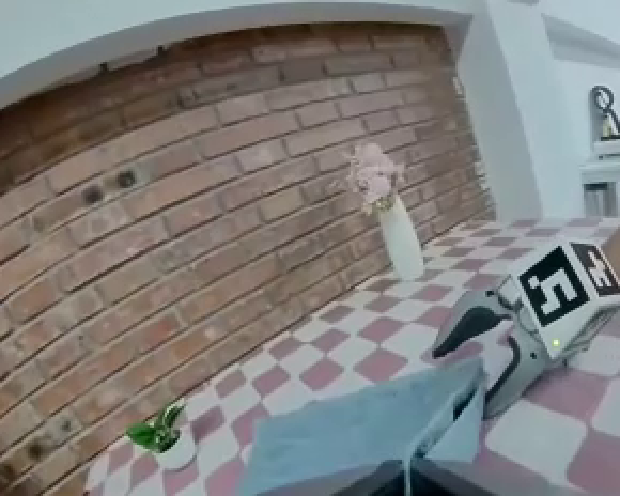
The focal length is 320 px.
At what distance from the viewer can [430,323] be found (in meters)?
0.513

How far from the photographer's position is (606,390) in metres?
0.218

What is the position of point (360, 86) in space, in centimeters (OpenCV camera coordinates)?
(12.2, -45.5, 87.4)

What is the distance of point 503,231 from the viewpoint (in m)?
0.780

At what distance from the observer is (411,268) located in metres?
0.725

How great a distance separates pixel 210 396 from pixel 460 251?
2.220ft

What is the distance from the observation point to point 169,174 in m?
0.686

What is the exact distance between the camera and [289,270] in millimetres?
785

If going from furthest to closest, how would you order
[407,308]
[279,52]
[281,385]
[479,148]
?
[479,148]
[279,52]
[407,308]
[281,385]

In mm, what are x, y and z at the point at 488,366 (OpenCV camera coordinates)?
(223, 150, 348)

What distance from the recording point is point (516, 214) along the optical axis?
3.402 ft

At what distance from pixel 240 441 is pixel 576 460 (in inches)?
17.34

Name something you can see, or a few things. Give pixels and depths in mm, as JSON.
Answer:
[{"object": "cloth", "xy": [351, 432], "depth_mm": 353}]

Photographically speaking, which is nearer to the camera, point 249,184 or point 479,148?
point 249,184

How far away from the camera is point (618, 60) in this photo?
1.954 metres

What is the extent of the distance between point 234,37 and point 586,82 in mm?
2266

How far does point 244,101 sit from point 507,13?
93.8 centimetres

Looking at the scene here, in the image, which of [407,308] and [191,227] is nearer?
[407,308]
